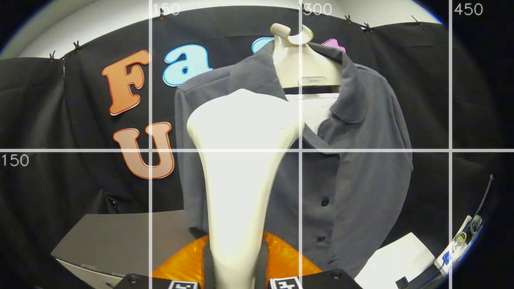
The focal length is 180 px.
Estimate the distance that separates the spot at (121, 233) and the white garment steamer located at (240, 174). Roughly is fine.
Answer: 54 cm
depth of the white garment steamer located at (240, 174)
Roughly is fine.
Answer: 11 cm
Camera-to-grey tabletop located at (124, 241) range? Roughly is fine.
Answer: 34 cm
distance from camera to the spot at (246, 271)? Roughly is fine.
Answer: 9 cm
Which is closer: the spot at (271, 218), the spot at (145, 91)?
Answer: The spot at (271, 218)
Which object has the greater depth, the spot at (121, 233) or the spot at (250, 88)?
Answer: The spot at (121, 233)
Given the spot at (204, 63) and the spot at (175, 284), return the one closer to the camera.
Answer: The spot at (175, 284)
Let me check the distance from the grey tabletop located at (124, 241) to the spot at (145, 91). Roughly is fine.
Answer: 80 cm
